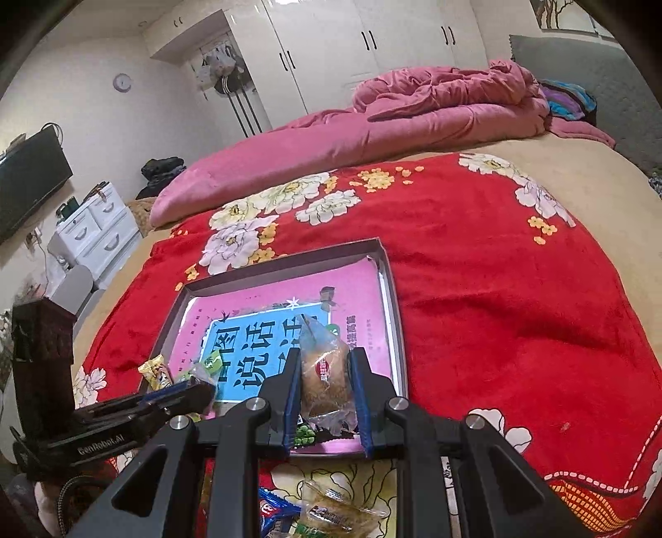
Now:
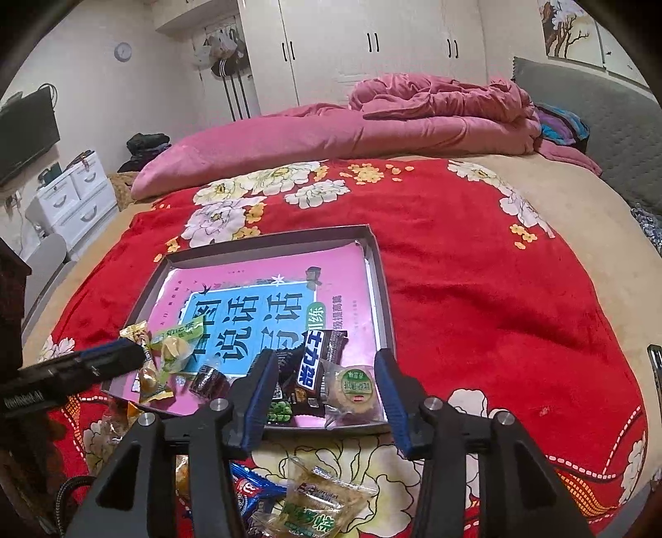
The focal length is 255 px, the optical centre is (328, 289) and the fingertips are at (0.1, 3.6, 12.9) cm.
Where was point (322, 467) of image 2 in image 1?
[336, 490]
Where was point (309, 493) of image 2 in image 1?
[319, 516]
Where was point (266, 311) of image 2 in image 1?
[282, 336]
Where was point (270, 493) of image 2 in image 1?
[287, 513]
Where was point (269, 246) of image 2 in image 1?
[282, 269]
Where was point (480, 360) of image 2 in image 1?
[498, 374]
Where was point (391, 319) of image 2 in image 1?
[402, 336]
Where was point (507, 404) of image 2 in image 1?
[527, 422]
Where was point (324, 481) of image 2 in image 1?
[336, 503]
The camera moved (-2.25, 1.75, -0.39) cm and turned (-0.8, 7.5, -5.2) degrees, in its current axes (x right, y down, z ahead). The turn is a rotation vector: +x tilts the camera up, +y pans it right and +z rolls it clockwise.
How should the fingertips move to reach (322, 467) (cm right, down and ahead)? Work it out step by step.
In image 1: (336, 490)
Lens distortion: large, but it mostly cancels out here
Corrected for the turn = (336, 490) rotated by (0.8, -7.5, 5.2) degrees = (285, 484)
Shift in x = 285 - 322 = -37 px
Pixels from centre = 285 - 328 = -43 px
Depth = (focal length · move right - pixels from centre · move ahead) / shift = (255 · (-2.25) - (-43) · (-0.39)) / (-37) = (-573.75 - 16.77) / (-37) = -590.52 / (-37) = 16.0 cm
Right of the camera ≈ -0.4 cm
Down from the camera ≈ 13.6 cm
Offset = (right, down, depth) - fingertips = (-0.4, 13.6, 16.0) - (0.1, 3.6, 12.9) = (-0.5, 10.0, 3.1) cm
Between the fingers? no
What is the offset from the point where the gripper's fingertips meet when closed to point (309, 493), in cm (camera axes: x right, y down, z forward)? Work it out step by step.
In image 1: (319, 516)
Lens distortion: too large to triangulate
Estimated depth ≈ 12.3 cm
Right of the camera ≈ -1.2 cm
Down from the camera ≈ 13.0 cm
Offset = (right, down, depth) - fingertips = (-1.2, 13.0, 12.3) - (0.1, 3.6, 12.9) = (-1.3, 9.4, -0.6) cm
Between the fingers? no
